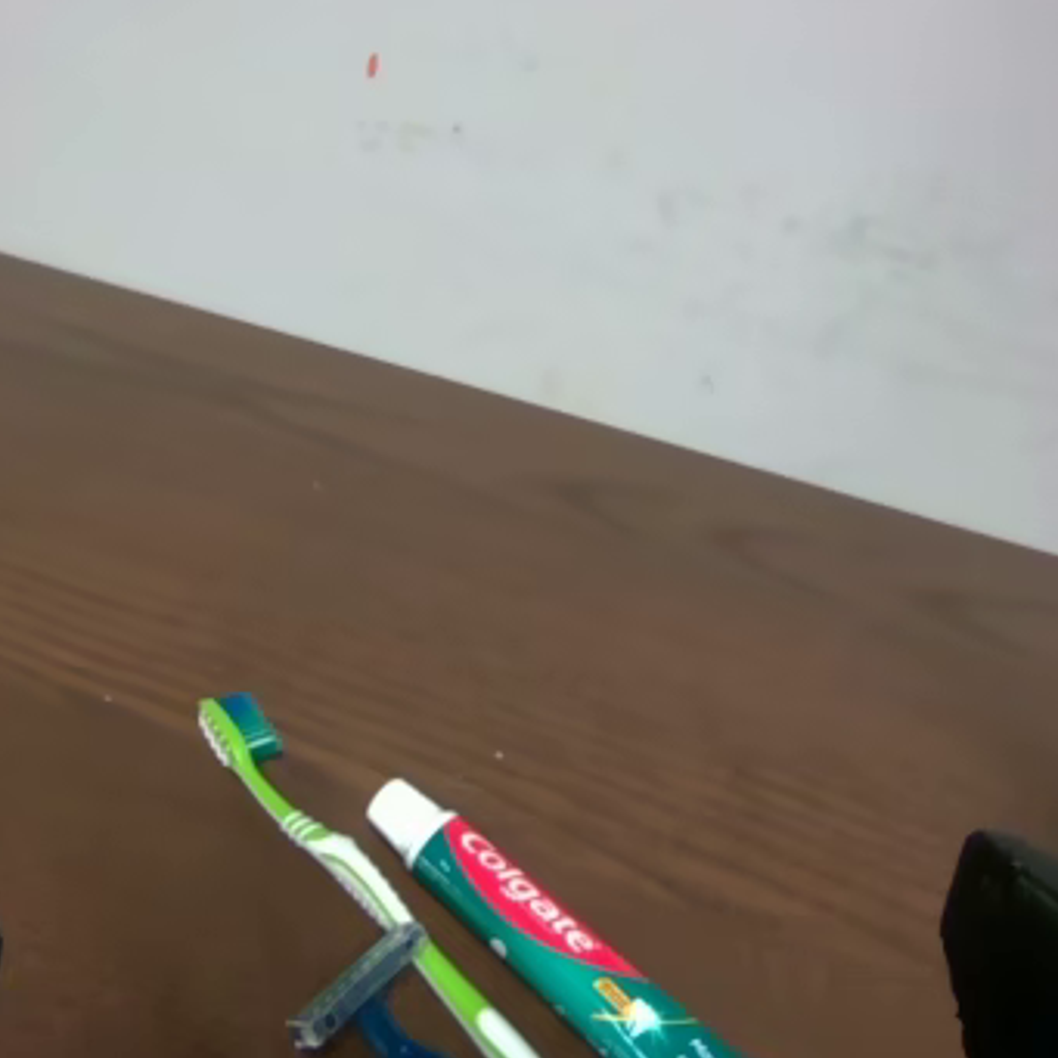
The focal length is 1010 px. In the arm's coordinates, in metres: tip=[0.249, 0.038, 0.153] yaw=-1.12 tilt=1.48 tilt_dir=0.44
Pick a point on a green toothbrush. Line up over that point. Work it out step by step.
Green toothbrush: pixel (240, 733)
Going straight down, the gripper lands: below the picture
Error right in the picture ≈ -0.033 m
Error up in the picture ≈ 0.182 m
Picture right, in the arm's axes = (cos(yaw), sin(yaw)) = (cos(-1.12), sin(-1.12)) = (0.436, -0.900)
Picture up, in the arm's axes = (-sin(yaw), cos(yaw)) = (0.900, 0.436)
Move = error right · picture right + error up · picture up = -0.033 · (0.436, -0.900) + 0.182 · (0.900, 0.436) = (0.149, 0.109) m
Target = tip + move = (0.249, 0.038) + (0.149, 0.109) = (0.398, 0.147) m
Distance to move = √(0.149² + 0.109²) = 0.185 m
Lined up already (within 0.02 m)? 0.185 ≥ 0.02, so no
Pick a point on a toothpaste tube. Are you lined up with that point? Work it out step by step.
Toothpaste tube: pixel (656, 1044)
Going straight down, the gripper lands: below the picture
Error right in the picture ≈ 0.090 m
Error up in the picture ≈ 0.089 m
Picture right, in the arm's axes = (cos(yaw), sin(yaw)) = (cos(-1.12), sin(-1.12)) = (0.436, -0.900)
Picture up, in the arm's axes = (-sin(yaw), cos(yaw)) = (0.900, 0.436)
Move = error right · picture right + error up · picture up = 0.090 · (0.436, -0.900) + 0.089 · (0.900, 0.436) = (0.119, -0.042) m
Target = tip + move = (0.249, 0.038) + (0.119, -0.042) = (0.368, -0.004) m
Distance to move = √(0.119² + (-0.042)²) = 0.126 m
Lined up (within 0.02 m)? 0.126 ≥ 0.02, so no
